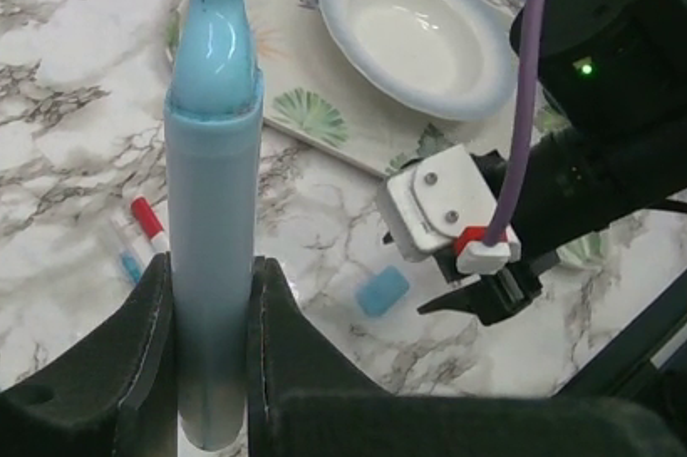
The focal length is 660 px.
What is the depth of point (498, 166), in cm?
36.8
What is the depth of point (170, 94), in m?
0.094
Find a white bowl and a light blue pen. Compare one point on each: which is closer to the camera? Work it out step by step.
White bowl: at (408, 24), depth ≈ 65.8 cm
Light blue pen: at (215, 91), depth ≈ 9.0 cm
Depths: 9.0 < 65.8
Answer: light blue pen
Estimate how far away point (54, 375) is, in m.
0.082
